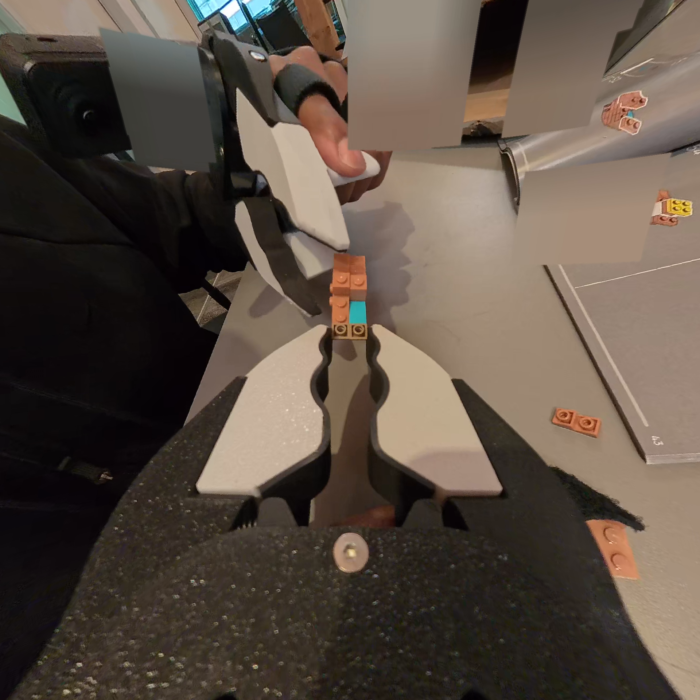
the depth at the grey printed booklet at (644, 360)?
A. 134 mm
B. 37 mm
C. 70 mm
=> A. 134 mm
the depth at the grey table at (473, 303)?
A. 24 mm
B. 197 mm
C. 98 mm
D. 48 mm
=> B. 197 mm
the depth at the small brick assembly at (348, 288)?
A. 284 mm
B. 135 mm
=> B. 135 mm
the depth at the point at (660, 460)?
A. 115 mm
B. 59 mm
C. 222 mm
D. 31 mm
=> A. 115 mm
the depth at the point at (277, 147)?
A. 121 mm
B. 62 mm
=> A. 121 mm
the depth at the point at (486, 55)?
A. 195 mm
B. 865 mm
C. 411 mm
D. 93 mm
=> C. 411 mm
